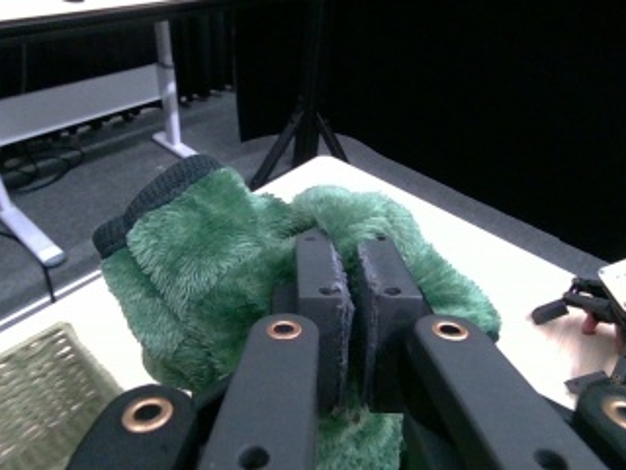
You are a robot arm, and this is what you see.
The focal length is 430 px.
Question: What distance is the surface at column 206, row 100 from the camera at, in m? Round it. Leave out the unit.
Answer: 2.4

Question: Range to the surface at column 8, row 106, in m? Round it. Leave out the unit.
Answer: 1.4

Question: Which is the far one, the surface at column 65, row 271 or the green fleece at column 212, row 265?
Answer: surface at column 65, row 271

Question: Verify: the surface at column 12, row 314 has smaller depth from the camera than the surface at column 182, row 110. True or false?
Answer: true

